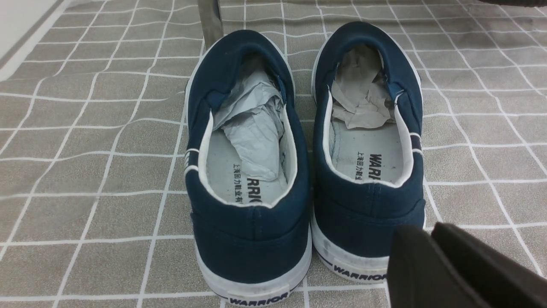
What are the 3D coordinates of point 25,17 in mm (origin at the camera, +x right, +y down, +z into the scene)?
(-319, -181, 493)

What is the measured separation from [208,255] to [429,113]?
0.790 ft

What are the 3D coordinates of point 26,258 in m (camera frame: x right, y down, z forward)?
(-0.158, 0.063, 0.246)

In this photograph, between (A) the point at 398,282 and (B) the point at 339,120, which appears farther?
(B) the point at 339,120

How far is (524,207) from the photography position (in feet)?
0.882

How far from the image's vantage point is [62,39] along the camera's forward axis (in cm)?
45.8

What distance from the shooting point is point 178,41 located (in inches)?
17.71

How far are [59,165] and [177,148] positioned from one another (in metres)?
0.091

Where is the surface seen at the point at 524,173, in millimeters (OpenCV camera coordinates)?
(187, 11, 291)

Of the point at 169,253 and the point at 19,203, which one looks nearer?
the point at 169,253

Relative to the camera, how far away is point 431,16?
1.584 ft

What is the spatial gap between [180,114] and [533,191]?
0.941ft

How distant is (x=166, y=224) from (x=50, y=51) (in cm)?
30.2

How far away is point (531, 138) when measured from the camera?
1.047 feet

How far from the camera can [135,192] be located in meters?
0.284

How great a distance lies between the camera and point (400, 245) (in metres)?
0.105

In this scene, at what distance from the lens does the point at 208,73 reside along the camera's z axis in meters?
0.264

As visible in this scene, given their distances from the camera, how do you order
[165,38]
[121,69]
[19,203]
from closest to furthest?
1. [19,203]
2. [121,69]
3. [165,38]

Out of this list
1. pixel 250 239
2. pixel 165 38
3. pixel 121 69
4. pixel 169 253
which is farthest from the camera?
pixel 165 38

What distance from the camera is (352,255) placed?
0.213 meters

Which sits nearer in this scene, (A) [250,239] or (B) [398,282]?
(B) [398,282]

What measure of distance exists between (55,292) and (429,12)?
49.4 cm

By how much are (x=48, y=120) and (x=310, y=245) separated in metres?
0.269
